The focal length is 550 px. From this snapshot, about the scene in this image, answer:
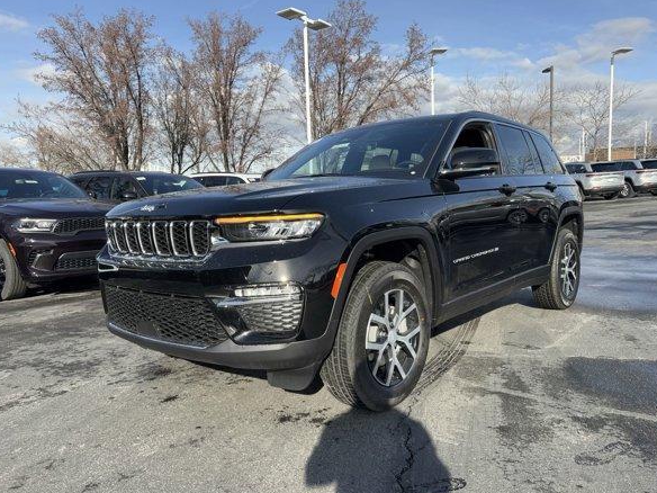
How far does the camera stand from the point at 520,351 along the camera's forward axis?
4.36 metres

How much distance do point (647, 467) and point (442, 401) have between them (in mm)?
1149

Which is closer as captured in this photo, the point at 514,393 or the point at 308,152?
the point at 514,393

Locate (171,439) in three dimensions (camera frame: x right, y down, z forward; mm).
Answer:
(-860, 1058, 2999)

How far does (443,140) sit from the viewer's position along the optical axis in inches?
156

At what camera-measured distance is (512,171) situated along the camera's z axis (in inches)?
190

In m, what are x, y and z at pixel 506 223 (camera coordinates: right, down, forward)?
(1.47, -0.19, 4.50)

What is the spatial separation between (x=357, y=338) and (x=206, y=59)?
2727 centimetres

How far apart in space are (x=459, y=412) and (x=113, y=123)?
996 inches

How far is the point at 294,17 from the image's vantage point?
1882cm

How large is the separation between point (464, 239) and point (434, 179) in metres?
0.50

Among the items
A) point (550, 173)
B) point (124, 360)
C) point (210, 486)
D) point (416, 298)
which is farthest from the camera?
point (550, 173)

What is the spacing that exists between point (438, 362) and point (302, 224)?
6.13 ft

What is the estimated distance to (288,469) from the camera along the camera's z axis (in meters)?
2.66

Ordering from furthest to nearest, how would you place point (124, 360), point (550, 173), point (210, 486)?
1. point (550, 173)
2. point (124, 360)
3. point (210, 486)

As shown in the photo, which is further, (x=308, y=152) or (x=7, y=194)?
(x=7, y=194)

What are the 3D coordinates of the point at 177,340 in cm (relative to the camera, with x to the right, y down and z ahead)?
(-84, 52, 305)

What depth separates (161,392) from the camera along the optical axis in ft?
12.0

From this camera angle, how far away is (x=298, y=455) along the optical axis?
280 centimetres

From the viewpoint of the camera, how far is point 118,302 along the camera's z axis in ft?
11.3

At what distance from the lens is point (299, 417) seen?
3.22 m

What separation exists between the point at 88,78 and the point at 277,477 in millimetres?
26043
